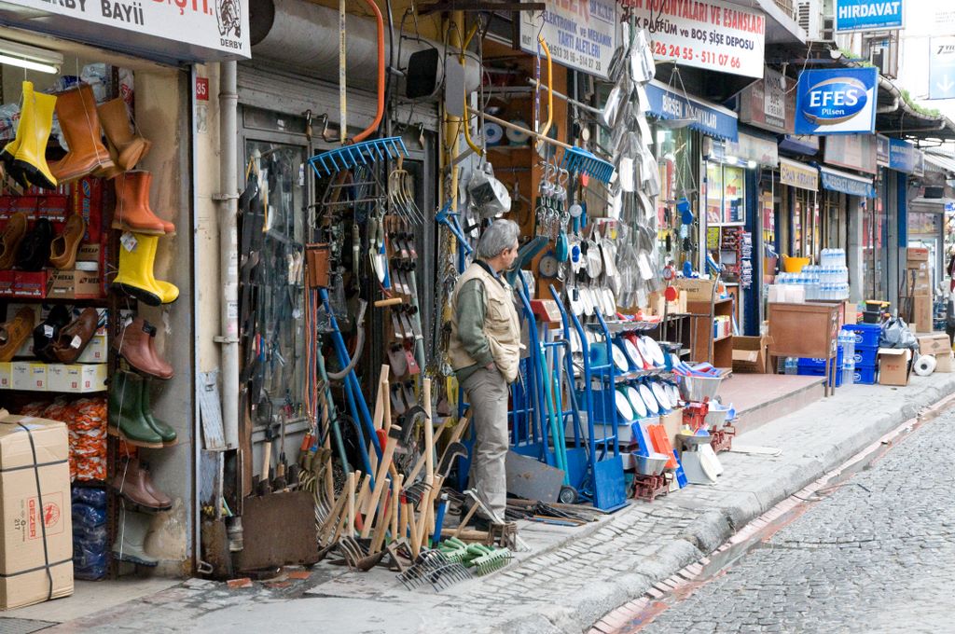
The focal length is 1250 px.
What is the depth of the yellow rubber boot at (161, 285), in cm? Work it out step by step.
Edge pixels: (149, 236), (174, 301)
Actual size across the line of sight ≈ 36.5 cm
Size in pixels = sqrt((174 - 149)^2 + (301 - 236)^2) = 70 px
Depth = focal length * actual size / size in pixels = 1250 * 36.5 / 70 = 651.8 cm
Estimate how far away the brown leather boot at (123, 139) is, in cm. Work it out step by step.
Edge pixels: (108, 100), (134, 169)
Actual size across the line of sight ≈ 38.2 cm
Size in pixels = sqrt((134 - 108)^2 + (169 - 100)^2) = 74 px
Depth = focal length * actual size / size in pixels = 1250 * 38.2 / 74 = 645.3 cm
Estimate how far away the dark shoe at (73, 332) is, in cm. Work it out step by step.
Edge pixels: (95, 308), (57, 361)
Actual size across the line of sight ≈ 34.6 cm
Size in pixels = sqrt((95 - 57)^2 + (361 - 308)^2) = 65 px
Depth = focal length * actual size / size in pixels = 1250 * 34.6 / 65 = 665.4 cm
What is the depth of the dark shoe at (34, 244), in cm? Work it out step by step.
Edge pixels: (42, 217), (30, 271)
Actual size across the line of sight ≈ 29.5 cm
Size in pixels = sqrt((42 - 30)^2 + (271 - 217)^2) = 55 px
Depth = focal length * actual size / size in pixels = 1250 * 29.5 / 55 = 670.5 cm
